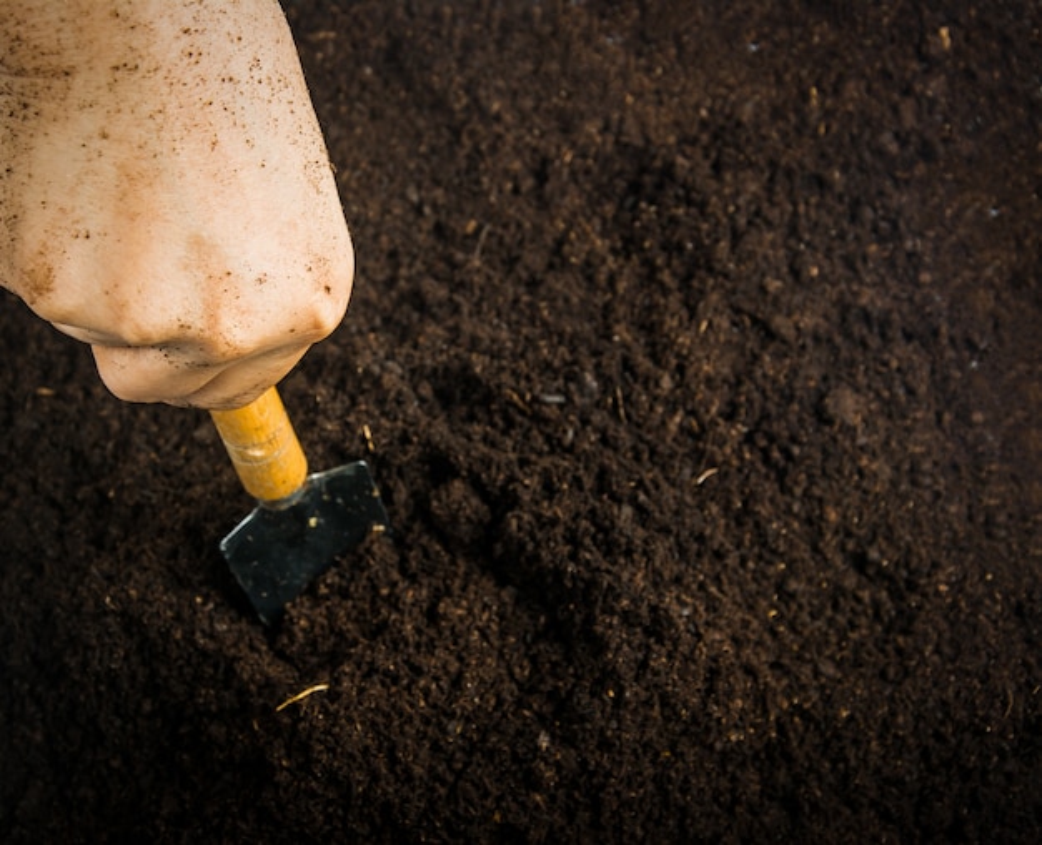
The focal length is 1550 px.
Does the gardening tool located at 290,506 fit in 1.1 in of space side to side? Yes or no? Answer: no
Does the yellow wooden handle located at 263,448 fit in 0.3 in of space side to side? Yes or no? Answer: no
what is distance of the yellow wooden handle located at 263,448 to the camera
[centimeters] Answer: Looks like 43.7 cm.
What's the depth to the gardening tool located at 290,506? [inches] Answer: The camera is 18.7 in from the gardening tool located at 290,506.
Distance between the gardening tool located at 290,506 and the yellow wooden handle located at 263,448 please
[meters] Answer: I'd say 0.042 m.
